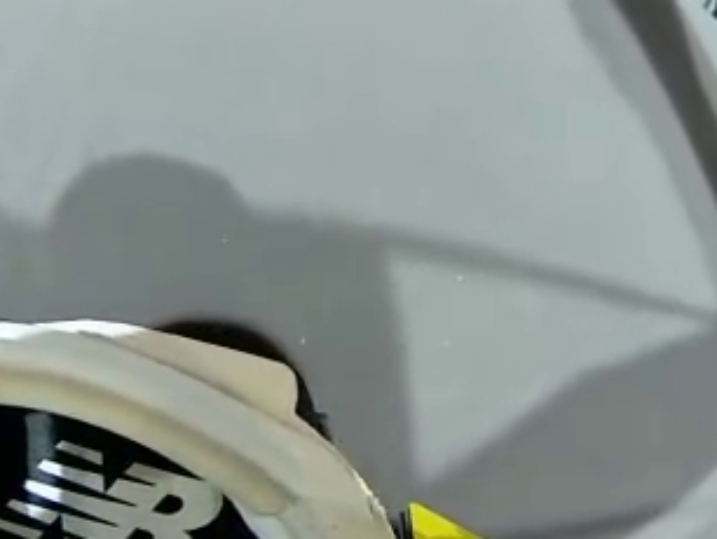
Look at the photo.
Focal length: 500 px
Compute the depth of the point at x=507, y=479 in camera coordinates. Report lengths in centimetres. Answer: Roughly 19.2 cm.
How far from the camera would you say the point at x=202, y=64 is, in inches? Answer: Roughly 6.6 in.
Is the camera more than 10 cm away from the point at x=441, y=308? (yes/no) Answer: Yes.
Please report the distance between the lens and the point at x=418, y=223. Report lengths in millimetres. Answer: Roughly 190 mm.
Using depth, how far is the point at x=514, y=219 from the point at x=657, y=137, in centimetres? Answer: Roughly 13.6 cm.
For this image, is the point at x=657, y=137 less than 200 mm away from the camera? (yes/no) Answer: No.
